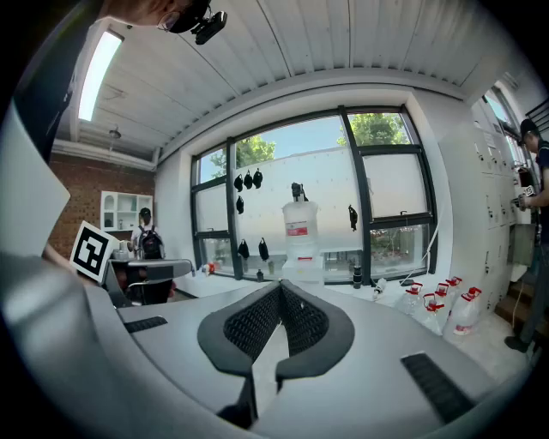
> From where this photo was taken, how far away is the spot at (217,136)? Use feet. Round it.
Looks like 6 feet.
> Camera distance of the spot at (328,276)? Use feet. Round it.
I'd say 5 feet.
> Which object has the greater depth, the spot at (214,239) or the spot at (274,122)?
The spot at (214,239) sits farther back.
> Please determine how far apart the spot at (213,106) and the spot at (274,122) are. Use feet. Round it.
Roughly 3 feet.
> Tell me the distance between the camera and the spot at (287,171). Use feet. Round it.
Approximately 5 feet.
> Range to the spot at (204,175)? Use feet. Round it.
The depth is 7 feet.
